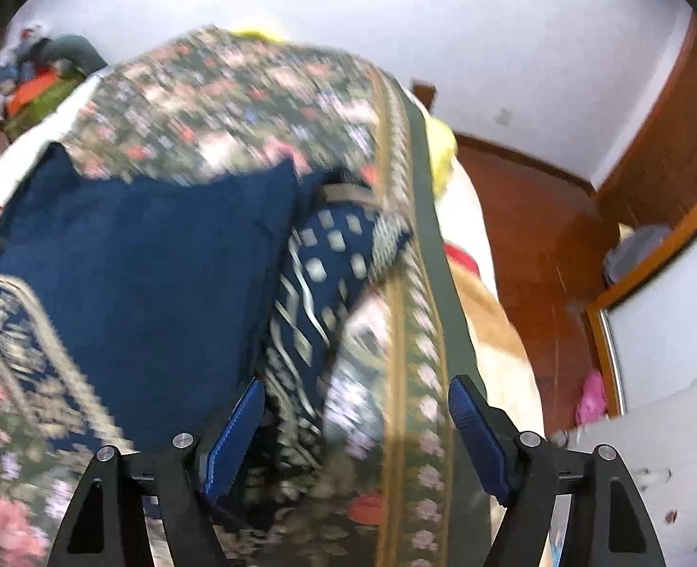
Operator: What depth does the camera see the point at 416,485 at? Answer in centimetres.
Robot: 12.3 cm, roughly.
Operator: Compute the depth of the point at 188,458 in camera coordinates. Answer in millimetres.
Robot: Roughly 61 mm.
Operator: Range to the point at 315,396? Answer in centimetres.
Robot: 13.3 cm from the camera.
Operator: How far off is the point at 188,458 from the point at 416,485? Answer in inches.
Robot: Straight line: 4.5 in.
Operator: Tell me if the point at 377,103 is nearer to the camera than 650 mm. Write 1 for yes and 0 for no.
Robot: 1
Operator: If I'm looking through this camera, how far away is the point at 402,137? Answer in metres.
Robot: About 0.313 m from the camera.
